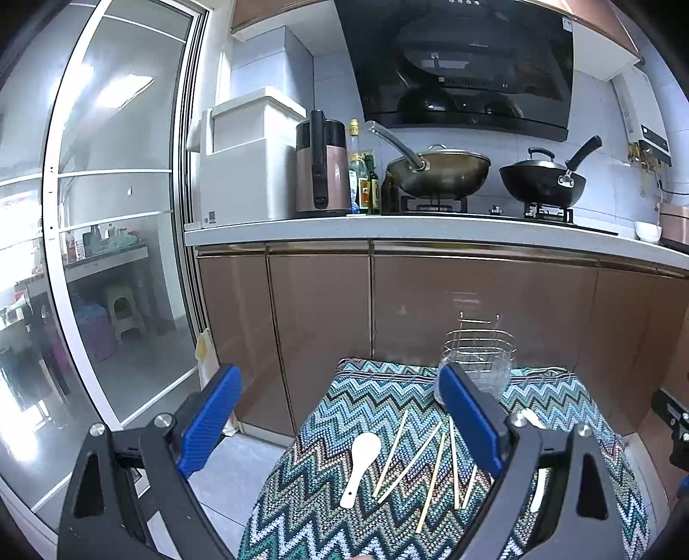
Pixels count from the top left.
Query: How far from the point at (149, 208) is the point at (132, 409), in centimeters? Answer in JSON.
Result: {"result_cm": 73.4}
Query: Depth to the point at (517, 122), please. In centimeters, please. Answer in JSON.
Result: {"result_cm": 72.5}
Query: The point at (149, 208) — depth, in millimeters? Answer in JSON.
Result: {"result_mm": 740}
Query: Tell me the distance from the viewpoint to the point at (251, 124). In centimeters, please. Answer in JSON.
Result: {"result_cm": 56.1}
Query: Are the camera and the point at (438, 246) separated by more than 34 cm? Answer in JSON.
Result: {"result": true}
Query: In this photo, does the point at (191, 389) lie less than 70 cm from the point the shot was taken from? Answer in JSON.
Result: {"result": false}
